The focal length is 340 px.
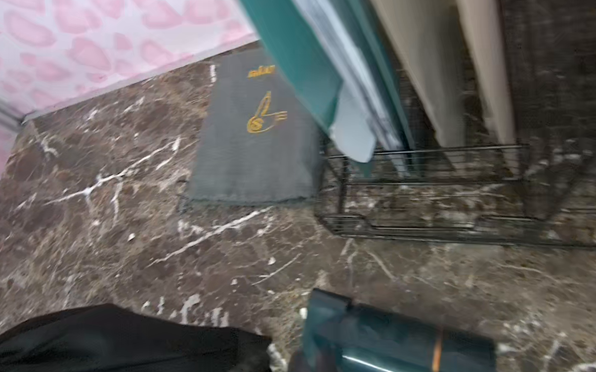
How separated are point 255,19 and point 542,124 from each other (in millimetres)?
314

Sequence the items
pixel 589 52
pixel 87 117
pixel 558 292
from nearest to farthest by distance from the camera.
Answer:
pixel 558 292, pixel 589 52, pixel 87 117

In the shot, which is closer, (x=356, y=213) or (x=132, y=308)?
(x=356, y=213)

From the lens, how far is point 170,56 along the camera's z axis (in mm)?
627

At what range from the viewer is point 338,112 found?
294mm

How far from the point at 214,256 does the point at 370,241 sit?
198mm

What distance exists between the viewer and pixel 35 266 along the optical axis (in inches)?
21.71

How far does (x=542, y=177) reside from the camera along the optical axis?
326mm

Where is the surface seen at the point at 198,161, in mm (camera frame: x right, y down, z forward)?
(-140, -33, 483)

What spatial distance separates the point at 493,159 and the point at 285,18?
0.852 ft

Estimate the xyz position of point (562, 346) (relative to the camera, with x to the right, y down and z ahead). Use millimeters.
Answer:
(218, 124, 278)

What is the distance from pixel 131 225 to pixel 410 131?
1.371 feet

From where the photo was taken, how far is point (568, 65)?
1.161 ft

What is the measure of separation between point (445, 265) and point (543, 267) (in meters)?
0.082

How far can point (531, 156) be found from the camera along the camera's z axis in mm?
335

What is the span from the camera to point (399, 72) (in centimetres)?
23.2

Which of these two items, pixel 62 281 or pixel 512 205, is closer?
pixel 512 205

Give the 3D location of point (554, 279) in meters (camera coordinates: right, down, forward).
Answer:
(0.227, 0.077, 0.295)

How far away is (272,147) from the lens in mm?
450

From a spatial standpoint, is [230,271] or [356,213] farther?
[230,271]

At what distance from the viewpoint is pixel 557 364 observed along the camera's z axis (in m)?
0.275

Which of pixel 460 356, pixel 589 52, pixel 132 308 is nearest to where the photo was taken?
pixel 460 356

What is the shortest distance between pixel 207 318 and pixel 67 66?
1.811ft
